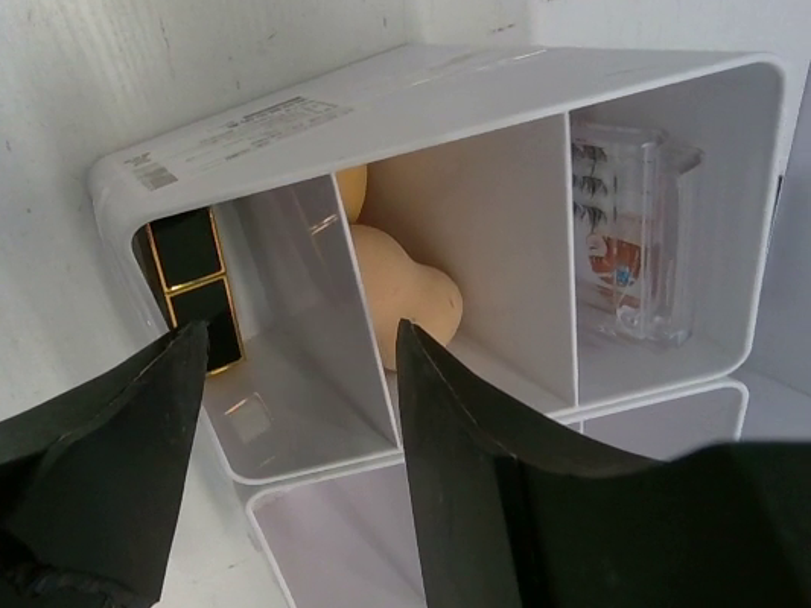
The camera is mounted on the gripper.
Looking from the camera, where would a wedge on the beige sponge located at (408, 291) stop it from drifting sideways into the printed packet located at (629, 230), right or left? Right
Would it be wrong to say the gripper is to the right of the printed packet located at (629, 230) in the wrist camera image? Yes
